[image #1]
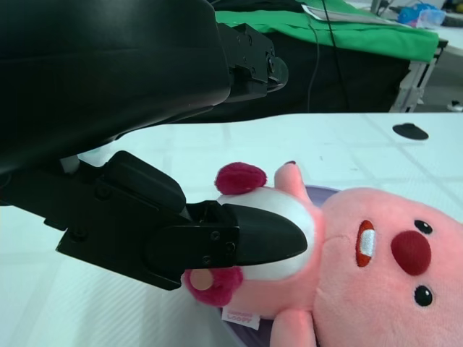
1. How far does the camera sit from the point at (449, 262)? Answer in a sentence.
Looking through the camera, the point at (449, 262) is about 6.1 inches away.
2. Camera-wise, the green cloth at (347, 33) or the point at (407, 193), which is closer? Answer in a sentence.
From the camera's viewpoint, the closer of the green cloth at (347, 33) and the point at (407, 193) is the point at (407, 193).
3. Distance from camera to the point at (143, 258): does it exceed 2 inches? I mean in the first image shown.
yes
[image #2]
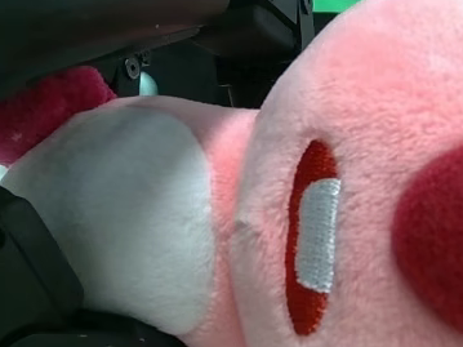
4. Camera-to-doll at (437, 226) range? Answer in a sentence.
The depth at the doll at (437, 226) is 2.5 inches.
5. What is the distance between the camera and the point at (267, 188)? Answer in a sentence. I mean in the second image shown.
Looking through the camera, the point at (267, 188) is about 3.2 inches away.
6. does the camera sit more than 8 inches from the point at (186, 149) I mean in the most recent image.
no
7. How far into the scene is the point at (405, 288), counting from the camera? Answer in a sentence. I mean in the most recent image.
The range from the camera to the point at (405, 288) is 2.6 inches.
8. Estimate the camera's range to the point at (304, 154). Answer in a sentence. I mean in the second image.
The point at (304, 154) appears at a camera distance of 3.0 inches.
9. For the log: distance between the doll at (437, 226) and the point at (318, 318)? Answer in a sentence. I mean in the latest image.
Taking depth into account, the doll at (437, 226) and the point at (318, 318) are 0.9 inches apart.
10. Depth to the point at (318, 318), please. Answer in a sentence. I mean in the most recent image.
From the look of it, the point at (318, 318) is 2.9 inches from the camera.
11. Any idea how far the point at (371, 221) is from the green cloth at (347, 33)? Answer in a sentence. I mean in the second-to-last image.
The point at (371, 221) and the green cloth at (347, 33) are 29.0 inches apart.
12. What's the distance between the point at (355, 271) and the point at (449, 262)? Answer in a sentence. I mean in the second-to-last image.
The distance separating the point at (355, 271) and the point at (449, 262) is roughly 1.9 inches.
